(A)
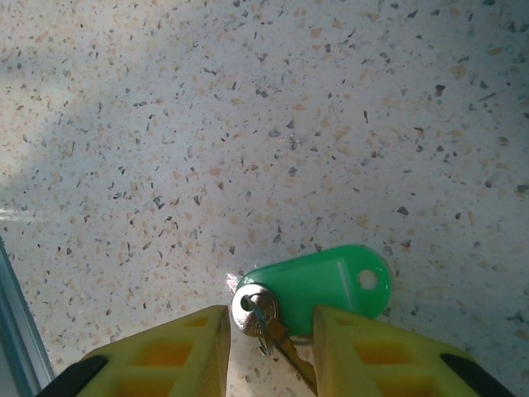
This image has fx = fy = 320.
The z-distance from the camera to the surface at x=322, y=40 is 105 mm.
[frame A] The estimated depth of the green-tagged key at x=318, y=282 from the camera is 97 mm.
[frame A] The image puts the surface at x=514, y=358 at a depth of 78 mm.
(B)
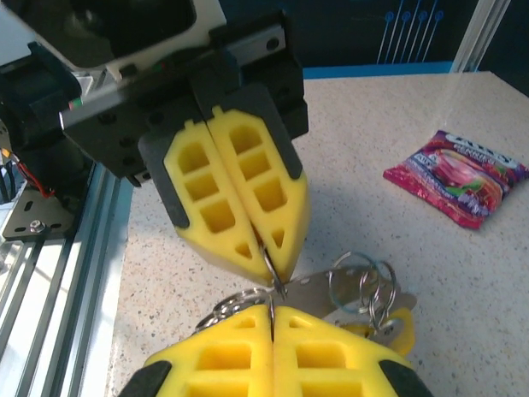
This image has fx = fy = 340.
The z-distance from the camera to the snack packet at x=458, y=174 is 410 mm.
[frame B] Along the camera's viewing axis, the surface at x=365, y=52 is 710 mm out.
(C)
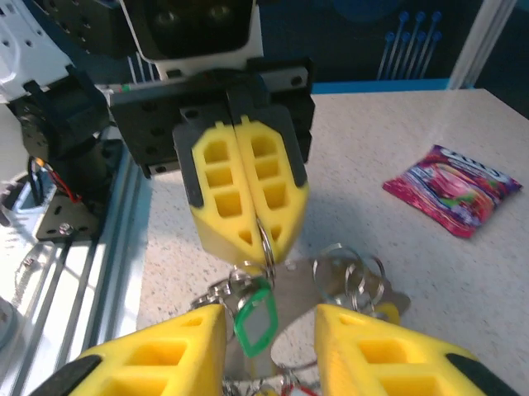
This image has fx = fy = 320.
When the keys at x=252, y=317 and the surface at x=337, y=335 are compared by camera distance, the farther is the keys at x=252, y=317.
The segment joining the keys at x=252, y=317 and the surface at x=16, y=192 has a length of 454 mm.
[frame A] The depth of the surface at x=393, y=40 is 96 mm.
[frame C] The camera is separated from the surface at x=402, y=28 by 679 mm.
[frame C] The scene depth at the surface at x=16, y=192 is 429 mm.
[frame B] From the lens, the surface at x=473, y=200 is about 382 mm away.
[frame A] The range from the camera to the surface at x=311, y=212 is 101 mm.
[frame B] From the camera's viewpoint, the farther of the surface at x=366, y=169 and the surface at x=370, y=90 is the surface at x=370, y=90.
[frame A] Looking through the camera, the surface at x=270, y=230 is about 106 mm away.
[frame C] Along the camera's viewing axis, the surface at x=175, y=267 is 356 mm out.
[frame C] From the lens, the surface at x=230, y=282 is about 125 mm away.
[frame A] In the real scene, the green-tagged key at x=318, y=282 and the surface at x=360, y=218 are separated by 23 mm, point to point.
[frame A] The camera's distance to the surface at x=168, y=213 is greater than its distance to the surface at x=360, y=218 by 27 mm.
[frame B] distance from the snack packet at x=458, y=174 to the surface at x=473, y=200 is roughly 42 mm
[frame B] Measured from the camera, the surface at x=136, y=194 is 407 mm away.
